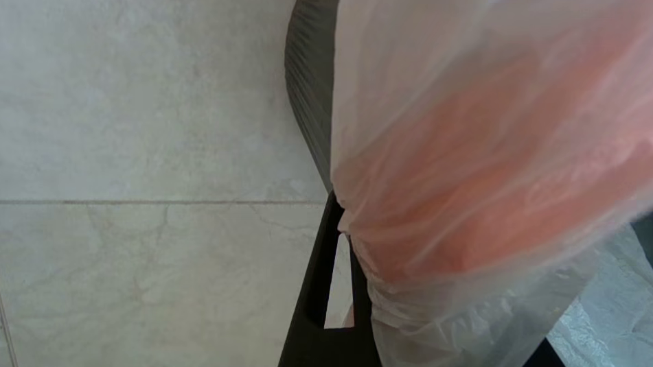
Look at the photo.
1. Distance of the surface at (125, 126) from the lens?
around 30.4 cm
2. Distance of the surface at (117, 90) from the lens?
around 29.3 cm
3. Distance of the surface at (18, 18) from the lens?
around 26.5 cm
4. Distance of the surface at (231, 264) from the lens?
around 37.0 cm
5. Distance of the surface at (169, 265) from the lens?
around 35.4 cm
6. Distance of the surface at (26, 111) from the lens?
around 28.5 cm
